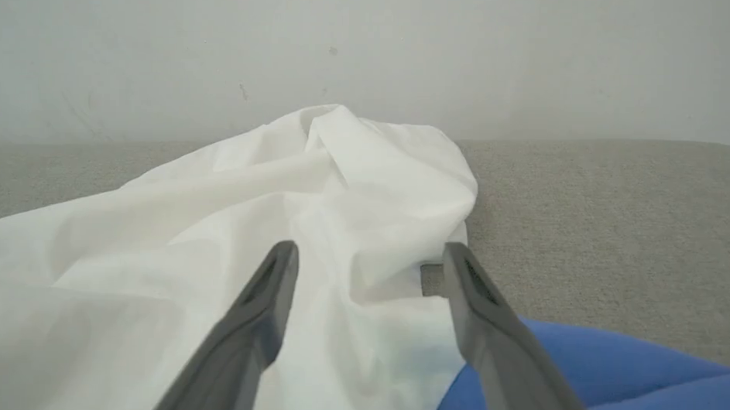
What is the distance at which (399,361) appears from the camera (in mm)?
153

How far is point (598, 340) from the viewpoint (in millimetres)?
144

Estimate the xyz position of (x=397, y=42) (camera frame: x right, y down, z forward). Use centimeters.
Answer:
(3.7, -18.6, 43.5)

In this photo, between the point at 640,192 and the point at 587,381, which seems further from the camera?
the point at 640,192

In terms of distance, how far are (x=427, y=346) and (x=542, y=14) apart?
39.4cm

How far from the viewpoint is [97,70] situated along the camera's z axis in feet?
1.643

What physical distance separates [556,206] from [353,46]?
29.9cm

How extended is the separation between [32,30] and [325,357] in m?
0.591

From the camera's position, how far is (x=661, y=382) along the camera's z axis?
5.26 inches

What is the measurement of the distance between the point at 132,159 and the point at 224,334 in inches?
13.56

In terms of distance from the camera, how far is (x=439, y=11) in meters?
0.409

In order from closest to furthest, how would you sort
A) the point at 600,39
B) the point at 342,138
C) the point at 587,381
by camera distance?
the point at 587,381 < the point at 342,138 < the point at 600,39

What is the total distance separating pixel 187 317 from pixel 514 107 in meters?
0.431

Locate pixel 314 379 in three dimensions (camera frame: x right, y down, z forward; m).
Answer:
(-0.020, 0.068, 0.149)

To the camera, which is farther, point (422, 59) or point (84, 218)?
point (422, 59)

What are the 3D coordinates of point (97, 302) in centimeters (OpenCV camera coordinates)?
(-12.9, 4.7, 18.3)

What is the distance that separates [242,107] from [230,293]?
1.277 feet

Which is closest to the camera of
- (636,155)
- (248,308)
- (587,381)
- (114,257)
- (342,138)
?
(248,308)

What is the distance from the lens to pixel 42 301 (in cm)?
16.9

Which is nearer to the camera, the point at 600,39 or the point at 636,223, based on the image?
the point at 636,223

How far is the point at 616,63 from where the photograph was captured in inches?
16.53

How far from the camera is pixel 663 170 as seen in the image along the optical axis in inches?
11.78

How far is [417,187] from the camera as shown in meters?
0.222
